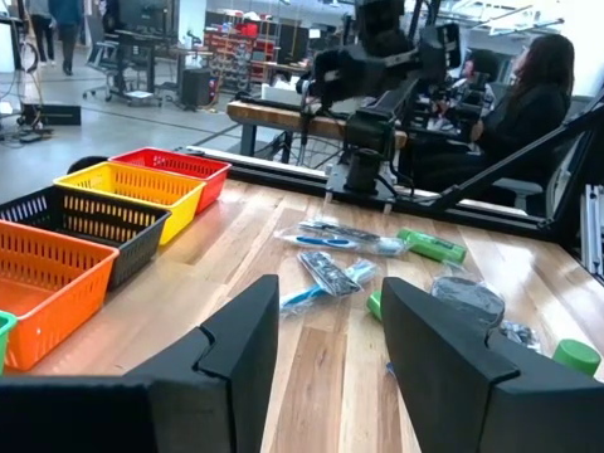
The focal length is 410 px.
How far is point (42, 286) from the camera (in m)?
0.376
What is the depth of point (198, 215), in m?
0.598
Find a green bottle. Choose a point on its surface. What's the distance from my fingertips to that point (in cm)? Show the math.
Where the fingertips would meet: pixel (333, 301), depth ≈ 11.0 cm
Green bottle: pixel (425, 244), depth ≈ 57.1 cm
Forward = object depth − fingertip depth = 57.1 − 11.0 = 46.1 cm
Right of the fingertips ≈ 17.2 cm
Down from the fingertips ≈ 0.1 cm
Straight-line distance = √(forward² + right² + down²) = √(46.1² + 17.2² + 0.1²) = 49.2 cm
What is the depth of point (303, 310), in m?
0.415
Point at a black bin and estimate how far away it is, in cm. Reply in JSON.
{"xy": [121, 224], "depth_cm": 47.1}
